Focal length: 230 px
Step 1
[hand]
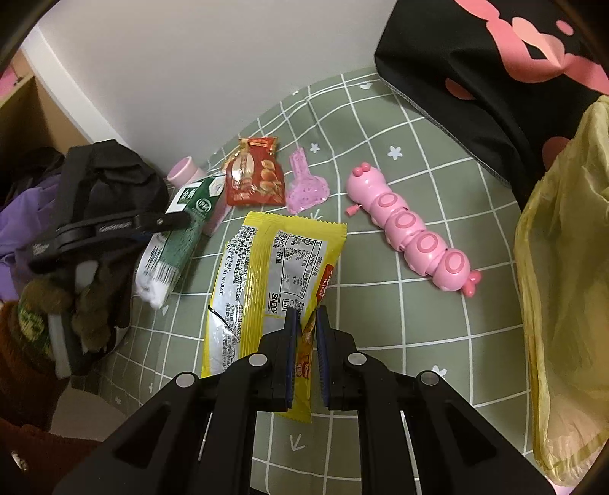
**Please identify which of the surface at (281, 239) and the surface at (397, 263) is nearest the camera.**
surface at (281, 239)

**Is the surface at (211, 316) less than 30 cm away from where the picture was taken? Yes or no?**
Yes

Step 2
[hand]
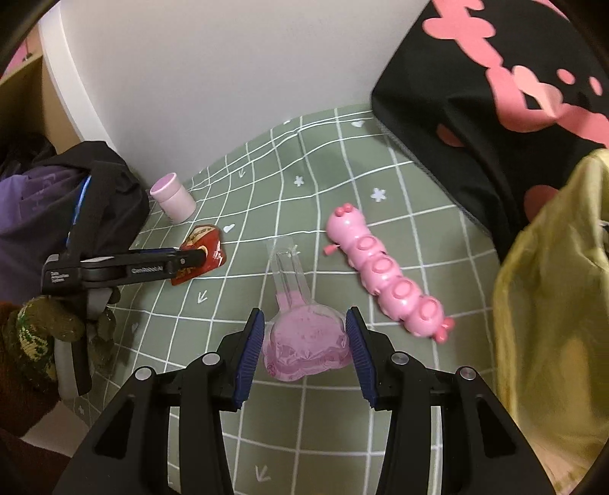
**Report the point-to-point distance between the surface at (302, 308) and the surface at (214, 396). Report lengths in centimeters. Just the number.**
7.6

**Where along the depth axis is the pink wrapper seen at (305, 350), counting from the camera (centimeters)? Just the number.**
11.8

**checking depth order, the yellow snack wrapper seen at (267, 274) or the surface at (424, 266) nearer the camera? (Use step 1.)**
yellow snack wrapper seen at (267, 274)

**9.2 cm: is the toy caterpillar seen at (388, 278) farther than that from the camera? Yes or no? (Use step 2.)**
Yes

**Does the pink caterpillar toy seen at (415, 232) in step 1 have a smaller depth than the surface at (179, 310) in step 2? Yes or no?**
Yes

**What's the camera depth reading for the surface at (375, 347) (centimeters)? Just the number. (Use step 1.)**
14.9

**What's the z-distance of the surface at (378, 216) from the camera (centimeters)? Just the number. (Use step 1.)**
18.2

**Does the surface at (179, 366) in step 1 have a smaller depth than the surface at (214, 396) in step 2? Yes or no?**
No

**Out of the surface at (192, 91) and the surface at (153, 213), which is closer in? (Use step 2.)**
surface at (192, 91)

